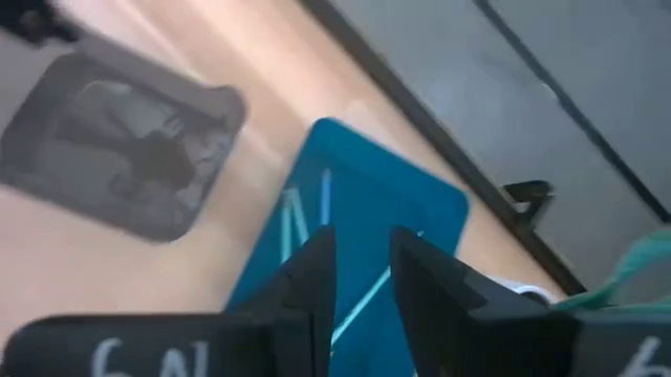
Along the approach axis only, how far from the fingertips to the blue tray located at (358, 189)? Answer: 27.0 centimeters.
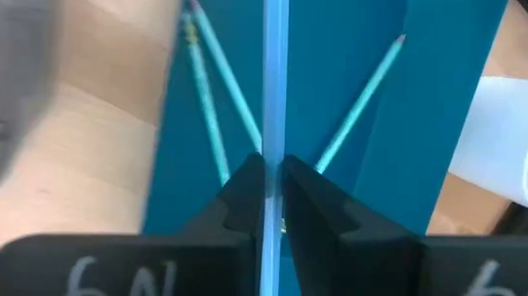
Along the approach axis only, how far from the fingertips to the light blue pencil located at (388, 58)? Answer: 14.8 centimeters.
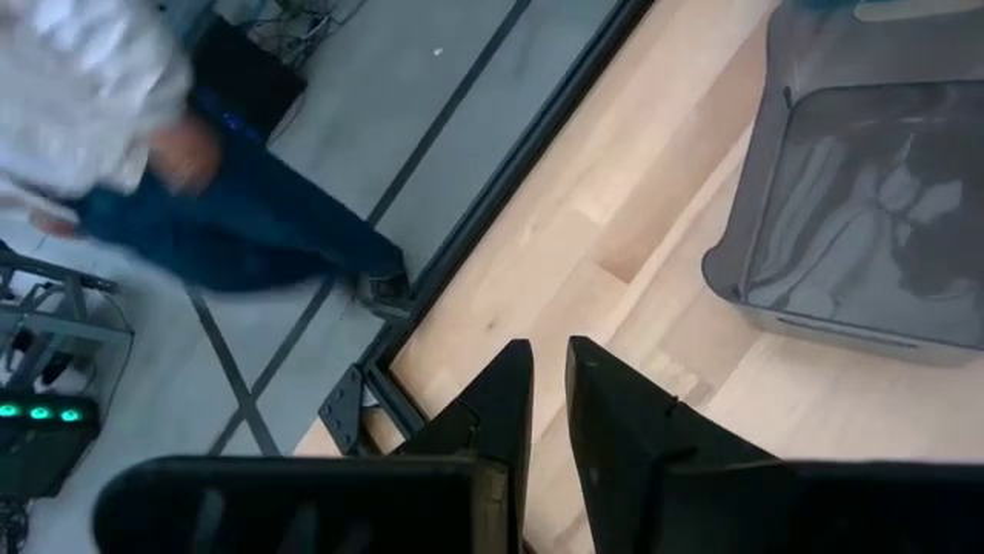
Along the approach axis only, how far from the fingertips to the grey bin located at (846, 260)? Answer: 19.6 centimeters.
